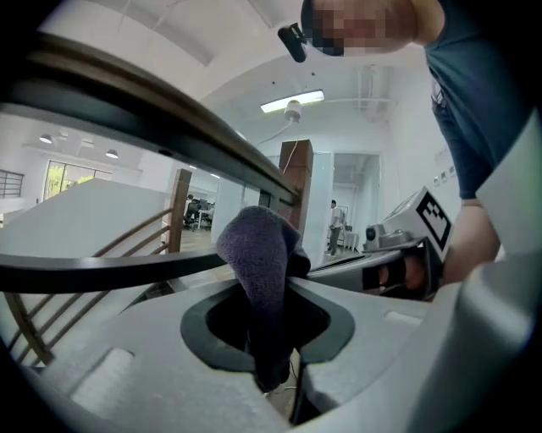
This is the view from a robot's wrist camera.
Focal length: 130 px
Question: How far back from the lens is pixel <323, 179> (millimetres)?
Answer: 2392 millimetres

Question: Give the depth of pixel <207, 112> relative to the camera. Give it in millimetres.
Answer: 143 millimetres

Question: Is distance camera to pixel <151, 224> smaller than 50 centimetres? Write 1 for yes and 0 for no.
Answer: 0

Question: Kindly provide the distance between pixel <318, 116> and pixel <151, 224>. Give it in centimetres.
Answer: 361.0 centimetres

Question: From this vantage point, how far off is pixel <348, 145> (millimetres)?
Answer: 2133 millimetres

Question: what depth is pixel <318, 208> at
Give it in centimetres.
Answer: 239.7 centimetres

